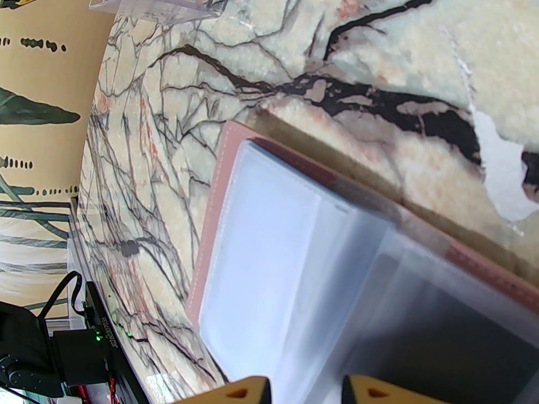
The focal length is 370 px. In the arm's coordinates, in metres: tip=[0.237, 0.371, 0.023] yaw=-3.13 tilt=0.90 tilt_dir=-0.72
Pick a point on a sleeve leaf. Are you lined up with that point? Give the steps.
Sleeve leaf: at (332, 291)
Going straight down, the gripper lands at: (346, 349)
Offset right in the picture: about -0.006 m
Offset up in the picture: about 0.017 m
Picture right, in the arm's axes = (cos(yaw), sin(yaw)) = (cos(-3.13), sin(-3.13)) = (-1.000, -0.012)
Picture up, in the arm's axes = (-sin(yaw), cos(yaw)) = (0.012, -1.000)
Move = offset right * picture right + offset up * picture up = -0.006 * (-1.000, -0.012) + 0.017 * (0.012, -1.000) = (0.006, -0.017) m
Goal = tip + move = (0.237, 0.371) + (0.006, -0.017) = (0.243, 0.354) m
Length of the move = sqrt(0.006^2 + (-0.017)^2) = 0.018 m
Lined up (within 0.02 m)? 0.018 < 0.02, so yes
